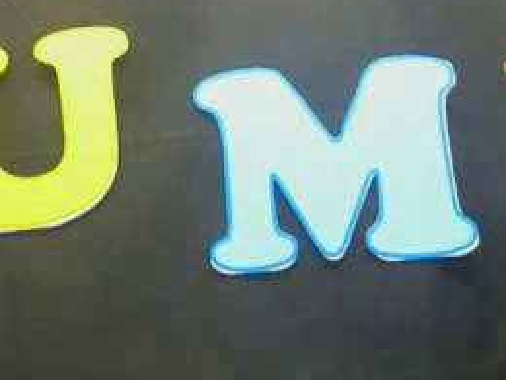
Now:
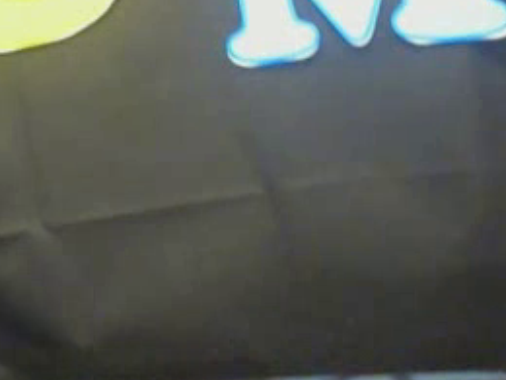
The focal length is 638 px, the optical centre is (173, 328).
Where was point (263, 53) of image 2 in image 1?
[244, 262]
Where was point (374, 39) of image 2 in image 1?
[348, 254]
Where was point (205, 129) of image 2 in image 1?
[183, 330]
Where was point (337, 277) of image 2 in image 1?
out of view
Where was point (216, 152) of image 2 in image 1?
[192, 349]
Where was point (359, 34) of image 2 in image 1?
[334, 248]
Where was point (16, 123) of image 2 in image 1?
[3, 304]
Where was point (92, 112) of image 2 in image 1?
[77, 300]
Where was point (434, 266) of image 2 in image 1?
out of view
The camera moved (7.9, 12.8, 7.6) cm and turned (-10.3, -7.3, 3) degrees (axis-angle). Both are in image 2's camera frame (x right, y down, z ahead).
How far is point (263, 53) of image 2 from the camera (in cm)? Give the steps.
Same point in image 1: (244, 262)
Lens distortion: too large to triangulate
Depth ≈ 72.1 cm
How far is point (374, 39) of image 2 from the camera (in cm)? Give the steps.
Same point in image 1: (348, 254)
Lens distortion: too large to triangulate
Depth ≈ 67.9 cm
